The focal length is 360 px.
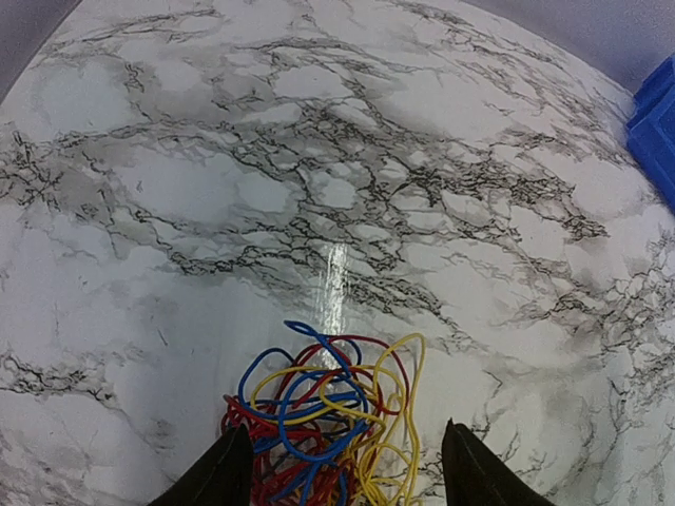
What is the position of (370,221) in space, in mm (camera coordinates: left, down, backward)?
(-16, -23, -212)

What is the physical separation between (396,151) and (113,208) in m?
0.19

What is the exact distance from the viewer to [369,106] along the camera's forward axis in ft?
0.81

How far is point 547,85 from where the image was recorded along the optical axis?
33.1 centimetres

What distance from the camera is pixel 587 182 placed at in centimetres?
28.4

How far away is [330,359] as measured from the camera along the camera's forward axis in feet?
0.58

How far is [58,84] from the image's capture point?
0.648ft

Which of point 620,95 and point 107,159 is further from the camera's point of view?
point 620,95

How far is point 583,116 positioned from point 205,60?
1.319 ft

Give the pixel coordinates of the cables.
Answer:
(329, 416)

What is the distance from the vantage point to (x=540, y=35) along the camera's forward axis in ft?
1.27

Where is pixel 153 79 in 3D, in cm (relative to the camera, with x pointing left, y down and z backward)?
(14.2, -13.4, -21.6)

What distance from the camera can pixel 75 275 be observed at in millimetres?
161

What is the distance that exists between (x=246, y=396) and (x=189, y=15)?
314mm

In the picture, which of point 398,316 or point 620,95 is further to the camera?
point 620,95

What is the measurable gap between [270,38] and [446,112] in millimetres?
159

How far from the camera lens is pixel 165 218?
18.5cm

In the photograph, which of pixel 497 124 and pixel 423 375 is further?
pixel 497 124
